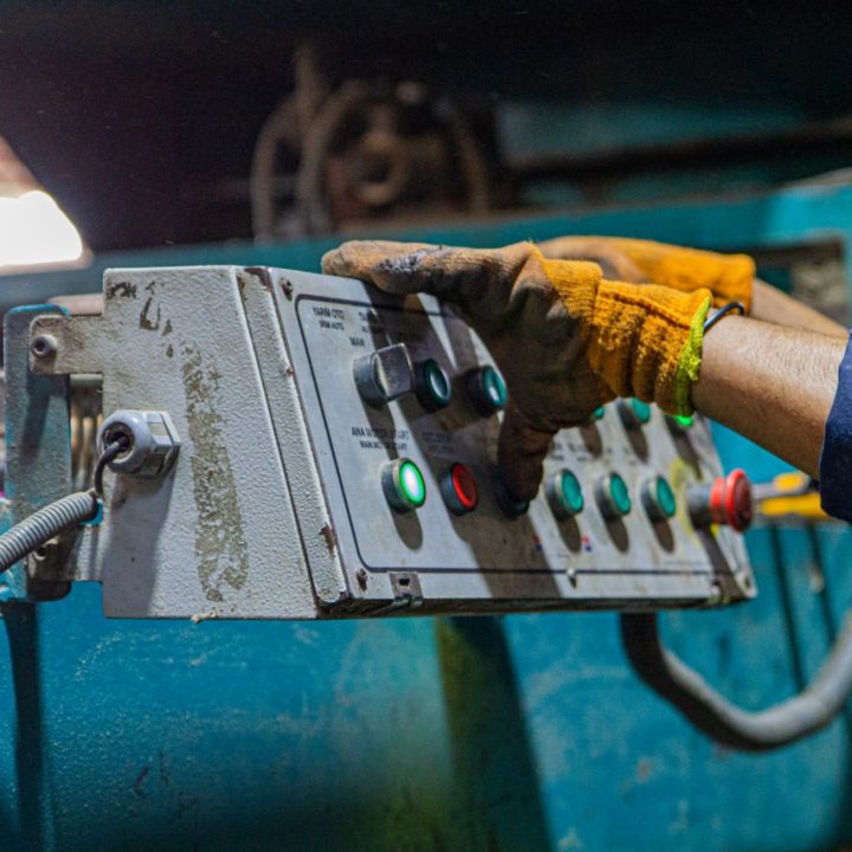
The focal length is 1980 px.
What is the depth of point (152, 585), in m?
1.033
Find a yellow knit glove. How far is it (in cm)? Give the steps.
Pixel: (550, 335)
Opposite edges: (330, 253), (689, 388)
Apparent size = sqrt((689 - 330)^2 + (388 - 253)^2) = 384 px
Actual size: about 22.4 cm
Depth = focal length * actual size / apparent size = 1980 * 22.4 / 384 = 115.5 cm
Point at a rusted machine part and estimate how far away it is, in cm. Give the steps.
Pixel: (362, 157)
Opposite edges: (253, 165), (481, 150)
Apparent size = sqrt((481 - 253)^2 + (165 - 150)^2) = 228 px
Actual size: about 28.1 cm
Depth = focal length * actual size / apparent size = 1980 * 28.1 / 228 = 244.0 cm
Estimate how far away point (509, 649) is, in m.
1.463
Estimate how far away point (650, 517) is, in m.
1.292
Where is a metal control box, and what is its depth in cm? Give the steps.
Pixel: (333, 456)
Opposite edges: (31, 367), (747, 562)
Apparent size = sqrt((747 - 31)^2 + (562 - 367)^2) = 742 px
Actual size: about 39.3 cm
Depth = focal length * actual size / apparent size = 1980 * 39.3 / 742 = 104.9 cm
